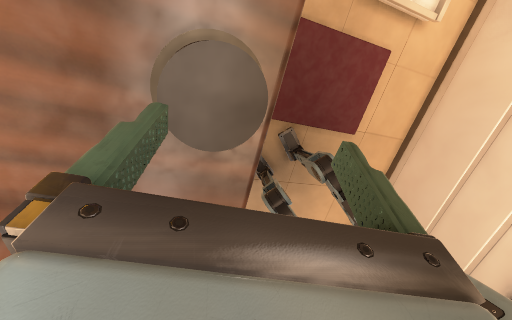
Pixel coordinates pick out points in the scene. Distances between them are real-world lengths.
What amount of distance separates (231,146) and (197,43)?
0.291ft

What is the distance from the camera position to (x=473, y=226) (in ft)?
3.77

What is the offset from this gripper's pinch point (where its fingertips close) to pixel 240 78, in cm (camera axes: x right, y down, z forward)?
(-1.3, -5.2, 4.2)

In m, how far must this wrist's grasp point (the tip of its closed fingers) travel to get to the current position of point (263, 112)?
0.07

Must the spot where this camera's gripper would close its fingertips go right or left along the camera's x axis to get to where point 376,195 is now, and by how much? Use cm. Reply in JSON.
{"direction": "right", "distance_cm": 5.7}

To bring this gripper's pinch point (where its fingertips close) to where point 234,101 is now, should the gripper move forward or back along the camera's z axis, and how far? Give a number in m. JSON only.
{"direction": "forward", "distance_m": 0.049}

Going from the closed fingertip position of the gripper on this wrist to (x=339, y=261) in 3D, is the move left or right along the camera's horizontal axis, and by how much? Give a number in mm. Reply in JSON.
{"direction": "right", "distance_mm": 21}

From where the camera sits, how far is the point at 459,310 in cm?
5.5

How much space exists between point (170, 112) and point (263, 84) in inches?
3.19

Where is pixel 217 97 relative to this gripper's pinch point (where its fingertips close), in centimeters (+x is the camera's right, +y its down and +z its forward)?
(-3.2, -3.7, 4.4)

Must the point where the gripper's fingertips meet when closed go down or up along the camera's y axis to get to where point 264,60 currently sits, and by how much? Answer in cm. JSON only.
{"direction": "up", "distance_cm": 8.9}

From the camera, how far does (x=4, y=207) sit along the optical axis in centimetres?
24.2

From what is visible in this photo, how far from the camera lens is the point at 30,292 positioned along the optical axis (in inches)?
1.56

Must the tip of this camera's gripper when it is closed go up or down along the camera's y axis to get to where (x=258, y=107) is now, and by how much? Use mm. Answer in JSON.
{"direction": "up", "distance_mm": 32}

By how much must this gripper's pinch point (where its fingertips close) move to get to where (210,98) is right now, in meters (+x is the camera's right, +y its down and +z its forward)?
(-0.038, -0.036, 0.043)

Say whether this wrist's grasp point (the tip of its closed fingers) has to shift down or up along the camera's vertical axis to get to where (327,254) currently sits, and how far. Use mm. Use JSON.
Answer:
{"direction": "down", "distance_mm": 40}

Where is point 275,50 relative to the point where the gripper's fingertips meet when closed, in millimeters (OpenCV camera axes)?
(20, -99, 92)

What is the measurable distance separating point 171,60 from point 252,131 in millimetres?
88

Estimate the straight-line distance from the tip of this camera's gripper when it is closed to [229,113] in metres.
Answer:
0.06

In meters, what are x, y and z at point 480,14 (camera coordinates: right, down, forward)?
(1.175, -0.761, 1.229)
